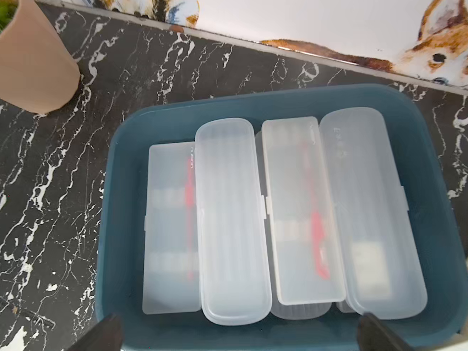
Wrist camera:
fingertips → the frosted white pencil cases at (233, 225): 0.18 m.
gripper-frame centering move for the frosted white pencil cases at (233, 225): Left 0.01 m, then down 0.07 m.
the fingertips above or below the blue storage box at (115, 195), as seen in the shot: Below.
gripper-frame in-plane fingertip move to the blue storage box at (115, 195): Left 0.14 m, then down 0.04 m.
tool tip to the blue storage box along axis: 0.17 m.
